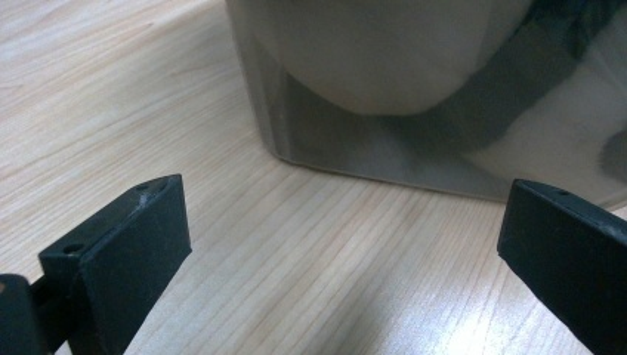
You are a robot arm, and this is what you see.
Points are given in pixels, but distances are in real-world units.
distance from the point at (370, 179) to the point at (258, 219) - 6.3 centimetres.
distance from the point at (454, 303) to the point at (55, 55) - 27.8 centimetres.
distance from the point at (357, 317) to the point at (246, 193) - 7.8 centimetres.
